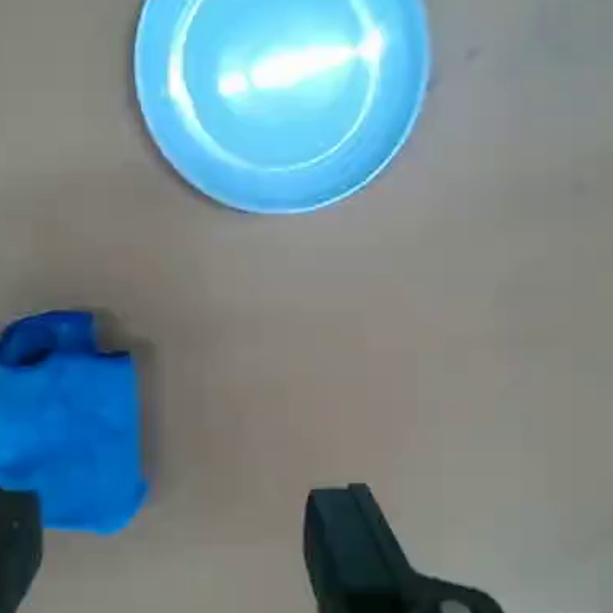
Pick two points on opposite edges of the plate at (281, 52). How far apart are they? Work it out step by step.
Actual span ≈ 20.0 cm
Opposite edges: (135, 62), (429, 62)
Span in the image = 429 - 135 = 294 px
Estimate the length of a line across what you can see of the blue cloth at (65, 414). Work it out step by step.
Actual span ≈ 17.3 cm
Opposite edges: (65, 312), (65, 528)
Span in the image = 528 - 312 = 216 px
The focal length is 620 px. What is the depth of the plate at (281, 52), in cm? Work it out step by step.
Depth = focal length · actual span / span in the image = 620 · 20.0 / 294 = 42.2 cm
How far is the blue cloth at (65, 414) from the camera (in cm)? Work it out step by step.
Depth = focal length · actual span / span in the image = 620 · 17.3 / 216 = 49.7 cm
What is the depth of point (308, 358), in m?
0.496
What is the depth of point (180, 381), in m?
0.494
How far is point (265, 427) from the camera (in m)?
0.509
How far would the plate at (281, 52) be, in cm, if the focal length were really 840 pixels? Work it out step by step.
Depth = focal length · actual span / span in the image = 840 · 20.0 / 294 = 57.1 cm
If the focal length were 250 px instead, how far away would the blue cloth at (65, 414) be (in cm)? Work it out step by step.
Depth = focal length · actual span / span in the image = 250 · 17.3 / 216 = 20.0 cm
